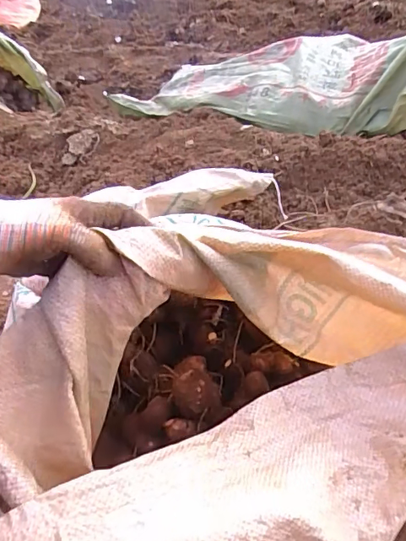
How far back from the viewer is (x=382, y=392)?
451mm

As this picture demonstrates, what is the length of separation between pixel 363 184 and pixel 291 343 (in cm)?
57.6

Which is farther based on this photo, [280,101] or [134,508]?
[280,101]

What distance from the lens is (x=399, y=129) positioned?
3.906 ft

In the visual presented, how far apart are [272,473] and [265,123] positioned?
1024 mm

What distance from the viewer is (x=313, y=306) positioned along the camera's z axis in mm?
519

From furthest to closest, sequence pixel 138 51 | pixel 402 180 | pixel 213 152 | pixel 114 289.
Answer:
pixel 138 51
pixel 213 152
pixel 402 180
pixel 114 289

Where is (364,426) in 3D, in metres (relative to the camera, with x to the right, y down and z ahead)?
(0.146, 0.138, 0.452)

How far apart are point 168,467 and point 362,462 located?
163mm

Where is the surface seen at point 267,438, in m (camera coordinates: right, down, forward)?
(0.056, 0.141, 0.437)

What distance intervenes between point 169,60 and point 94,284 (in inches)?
75.23

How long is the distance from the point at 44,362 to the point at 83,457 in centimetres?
8.3

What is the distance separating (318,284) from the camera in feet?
1.655

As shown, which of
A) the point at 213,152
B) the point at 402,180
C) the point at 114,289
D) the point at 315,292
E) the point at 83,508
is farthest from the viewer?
the point at 213,152

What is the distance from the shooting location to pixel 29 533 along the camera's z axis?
1.191 feet

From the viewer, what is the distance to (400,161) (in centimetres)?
95.8

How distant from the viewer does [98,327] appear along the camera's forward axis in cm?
43.2

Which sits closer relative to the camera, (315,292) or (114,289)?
(114,289)

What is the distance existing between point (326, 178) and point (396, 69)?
426 millimetres

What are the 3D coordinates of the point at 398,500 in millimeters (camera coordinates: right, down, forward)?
(151, 174, 391)

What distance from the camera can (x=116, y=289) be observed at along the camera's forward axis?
41.9cm

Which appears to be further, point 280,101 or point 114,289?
point 280,101

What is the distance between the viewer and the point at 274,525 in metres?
0.378
